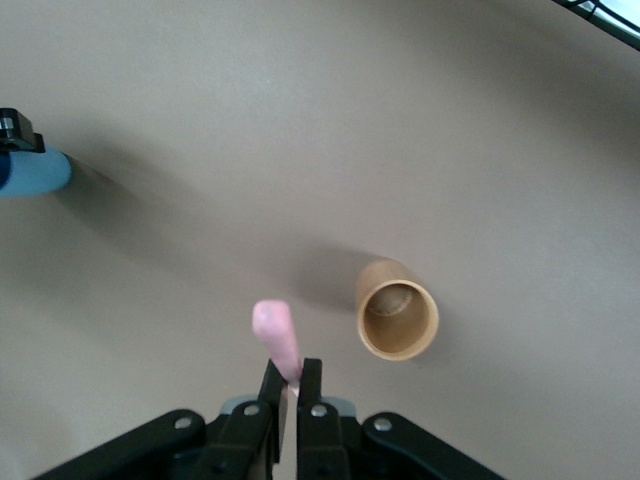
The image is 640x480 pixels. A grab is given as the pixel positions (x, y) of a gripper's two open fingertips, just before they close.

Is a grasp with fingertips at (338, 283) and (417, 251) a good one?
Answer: No

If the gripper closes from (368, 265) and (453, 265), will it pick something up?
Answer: No

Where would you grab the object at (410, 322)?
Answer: [[353, 299], [417, 275]]

